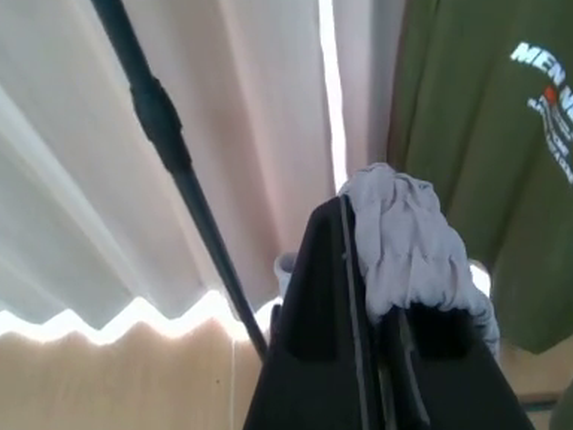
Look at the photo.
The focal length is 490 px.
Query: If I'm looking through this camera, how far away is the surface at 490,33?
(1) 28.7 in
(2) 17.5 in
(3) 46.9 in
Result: 2
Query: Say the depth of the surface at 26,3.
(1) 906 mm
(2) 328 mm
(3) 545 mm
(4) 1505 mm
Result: 3
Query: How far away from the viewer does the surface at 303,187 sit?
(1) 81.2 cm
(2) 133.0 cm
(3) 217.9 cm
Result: 1
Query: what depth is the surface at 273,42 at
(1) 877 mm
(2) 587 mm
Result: 2
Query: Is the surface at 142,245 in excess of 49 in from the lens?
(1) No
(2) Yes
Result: 1
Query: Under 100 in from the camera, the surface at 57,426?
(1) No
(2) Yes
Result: 2
